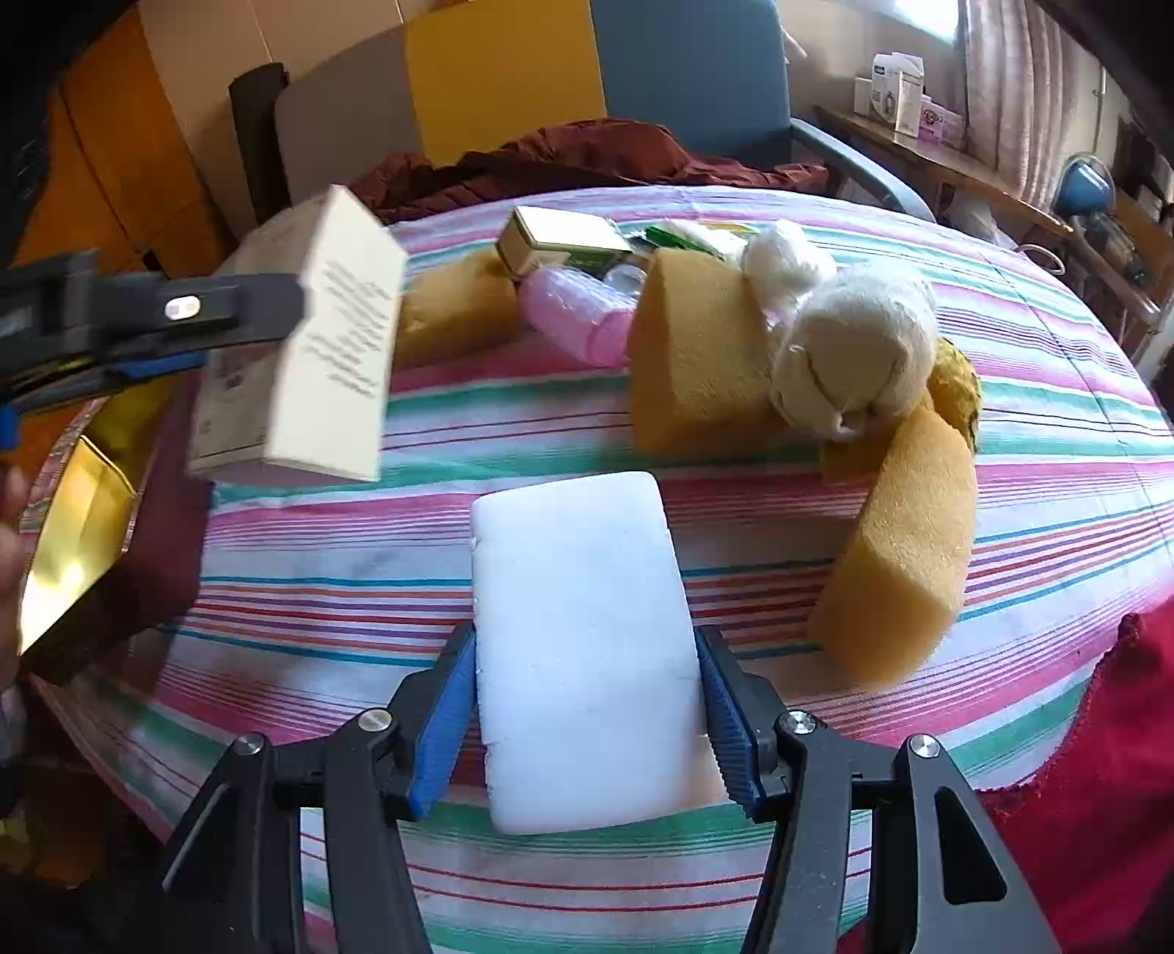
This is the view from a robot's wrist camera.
If a depth map placed the white foam block @ (588, 680) at the distance where the pink bottle @ (580, 312) really is, would the mapped distance for the white foam block @ (588, 680) be too low or too high?
Answer: Too high
Sorting items by how far they are from the camera, closest first, does the white foam block @ (588, 680) come after the pink bottle @ (580, 312)?
Answer: No
